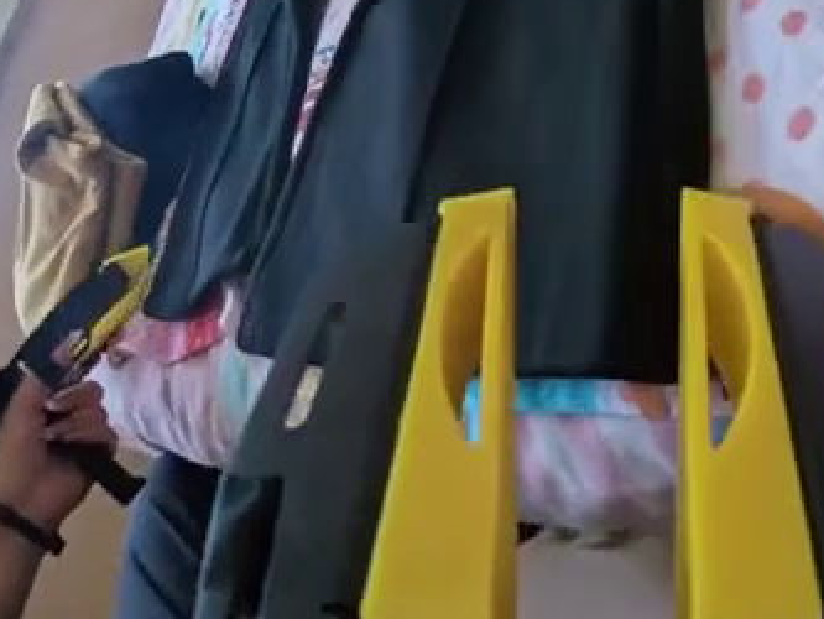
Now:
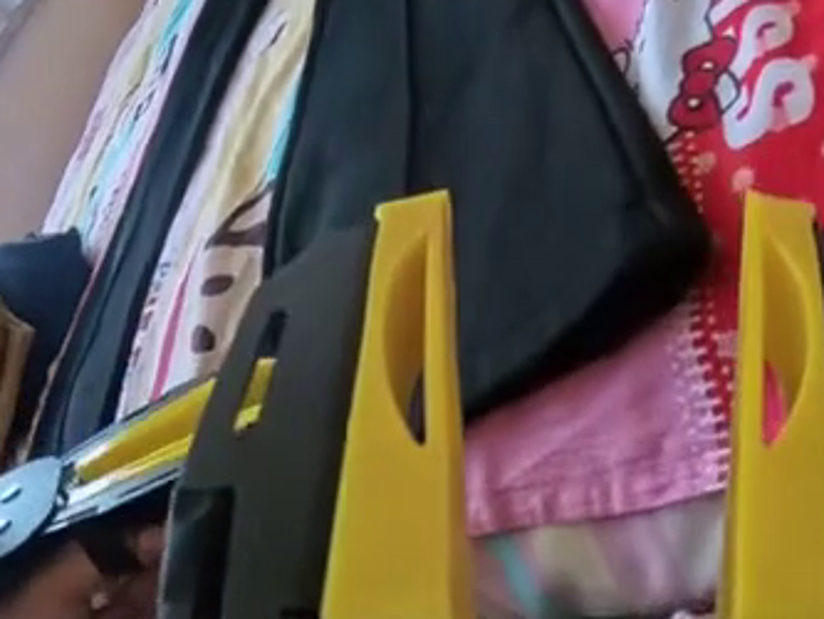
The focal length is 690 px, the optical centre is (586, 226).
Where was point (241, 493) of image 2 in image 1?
on the gripper
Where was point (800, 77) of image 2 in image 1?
out of view
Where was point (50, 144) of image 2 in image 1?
out of view
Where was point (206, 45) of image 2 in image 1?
out of view
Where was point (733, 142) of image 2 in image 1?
out of view
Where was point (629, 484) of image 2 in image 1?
out of view
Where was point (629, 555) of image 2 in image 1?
out of view
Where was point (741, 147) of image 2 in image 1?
out of view
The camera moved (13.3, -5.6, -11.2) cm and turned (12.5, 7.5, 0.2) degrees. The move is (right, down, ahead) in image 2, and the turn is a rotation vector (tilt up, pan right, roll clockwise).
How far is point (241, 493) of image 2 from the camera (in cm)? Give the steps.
In image 1: it moves with the camera, so can't triangulate
Depth by eye ≈ 6.9 cm
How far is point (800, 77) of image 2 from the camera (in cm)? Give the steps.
In image 1: out of view, so can't triangulate
Depth by eye ≈ 22.0 cm
